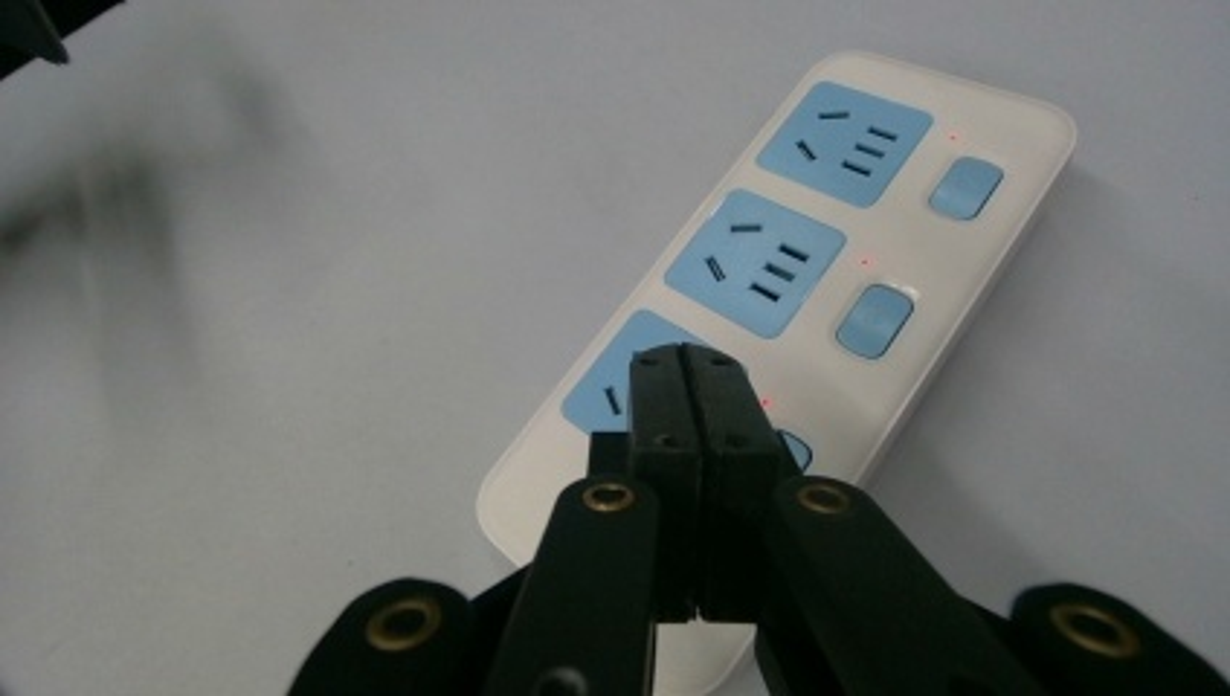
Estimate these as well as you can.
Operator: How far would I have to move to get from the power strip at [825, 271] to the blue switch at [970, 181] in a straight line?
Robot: 41 millimeters
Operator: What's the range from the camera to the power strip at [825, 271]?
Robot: 150 millimeters
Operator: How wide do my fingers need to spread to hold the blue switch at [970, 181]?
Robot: 11 millimeters
